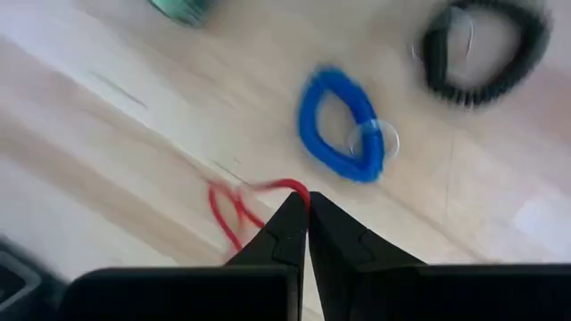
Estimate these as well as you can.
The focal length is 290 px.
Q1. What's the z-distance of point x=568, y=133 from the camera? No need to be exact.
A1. 14 cm

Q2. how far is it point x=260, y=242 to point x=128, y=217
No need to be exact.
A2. 17 cm

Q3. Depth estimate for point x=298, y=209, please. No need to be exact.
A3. 9 cm

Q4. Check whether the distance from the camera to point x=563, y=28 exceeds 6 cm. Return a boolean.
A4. true

